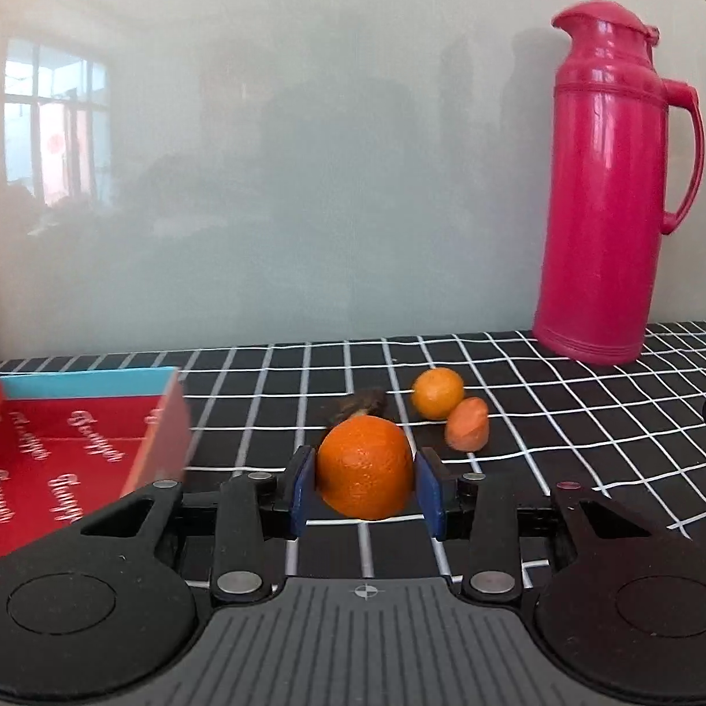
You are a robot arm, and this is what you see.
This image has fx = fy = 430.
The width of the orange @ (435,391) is 3.4 centimeters.
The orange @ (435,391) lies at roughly 30.3 centimeters from the camera.
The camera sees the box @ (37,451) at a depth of 25.7 centimeters.
